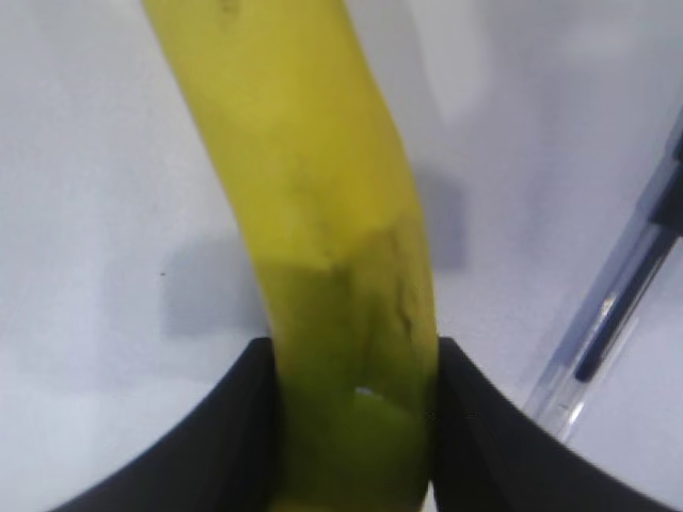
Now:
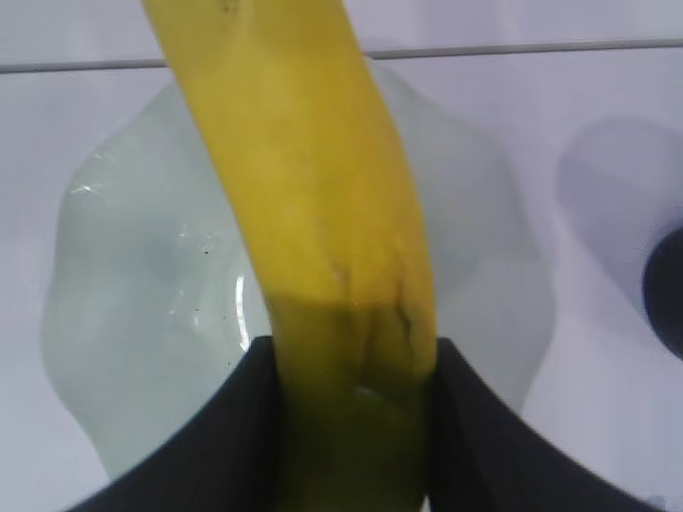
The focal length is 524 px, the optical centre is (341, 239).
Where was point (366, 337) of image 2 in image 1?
moved
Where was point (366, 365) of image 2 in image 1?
moved
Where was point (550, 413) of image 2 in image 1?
out of view
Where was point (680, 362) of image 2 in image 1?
out of view
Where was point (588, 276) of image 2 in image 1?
out of view
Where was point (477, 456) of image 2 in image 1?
on the gripper
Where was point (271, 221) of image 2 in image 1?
moved
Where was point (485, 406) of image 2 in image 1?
on the gripper
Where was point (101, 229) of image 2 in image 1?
out of view
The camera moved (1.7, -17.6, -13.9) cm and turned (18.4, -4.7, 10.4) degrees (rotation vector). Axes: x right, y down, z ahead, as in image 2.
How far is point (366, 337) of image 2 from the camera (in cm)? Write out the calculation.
In image 1: it moved, so can't triangulate
Estimated depth ≈ 9.3 cm
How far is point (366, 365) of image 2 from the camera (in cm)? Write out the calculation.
In image 1: it moved, so can't triangulate
Estimated depth ≈ 9.4 cm
